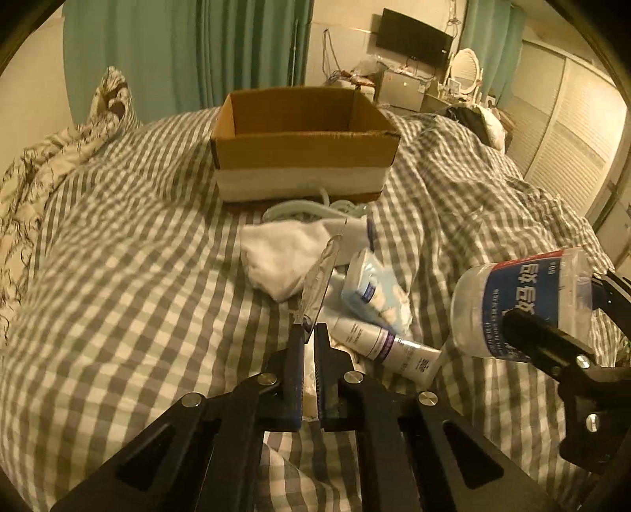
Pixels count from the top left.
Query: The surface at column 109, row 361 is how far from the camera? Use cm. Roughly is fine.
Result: Maybe 10cm.
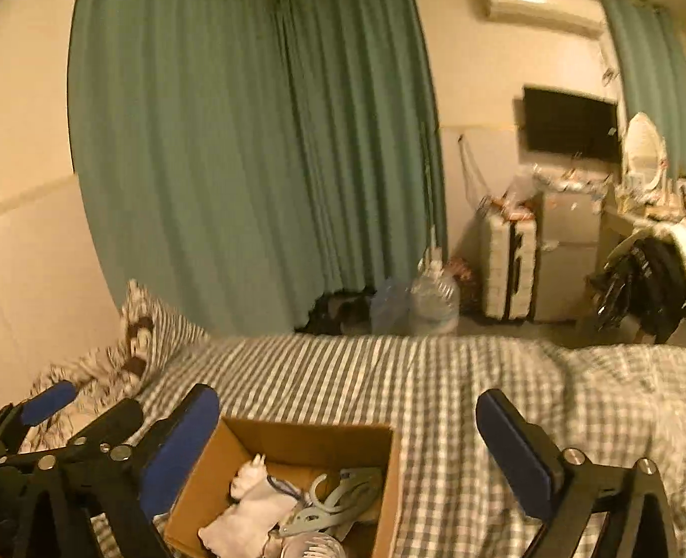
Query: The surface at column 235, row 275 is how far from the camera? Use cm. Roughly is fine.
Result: Maybe 132cm.
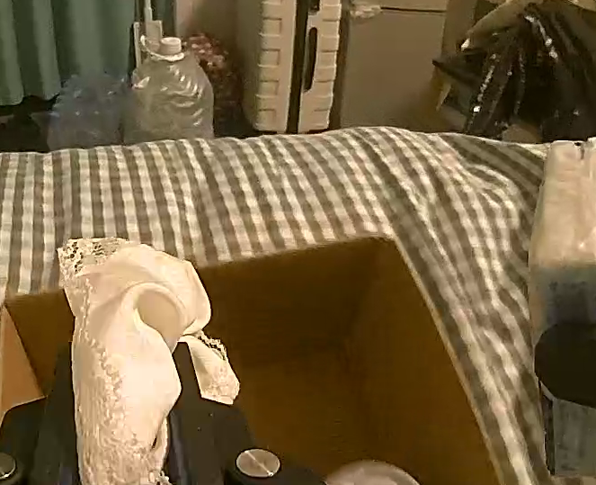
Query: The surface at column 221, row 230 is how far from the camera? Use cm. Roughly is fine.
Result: Maybe 45cm.
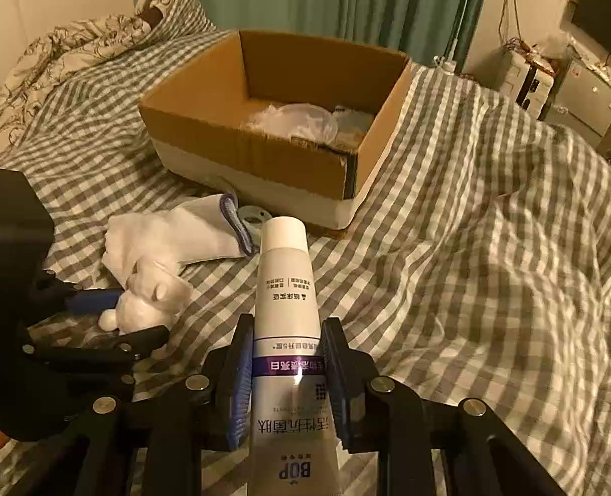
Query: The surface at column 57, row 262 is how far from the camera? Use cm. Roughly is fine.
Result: Maybe 22cm.
